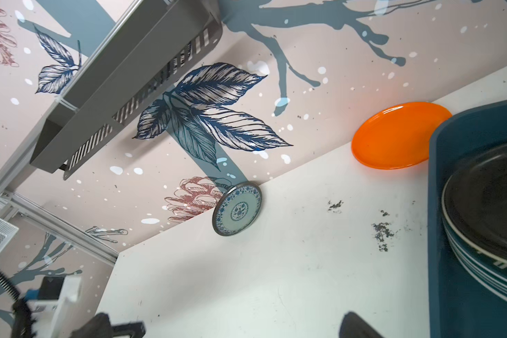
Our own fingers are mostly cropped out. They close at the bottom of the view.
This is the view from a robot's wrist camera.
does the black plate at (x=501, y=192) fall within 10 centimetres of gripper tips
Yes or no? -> no
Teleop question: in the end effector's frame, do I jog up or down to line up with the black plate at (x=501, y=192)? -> down
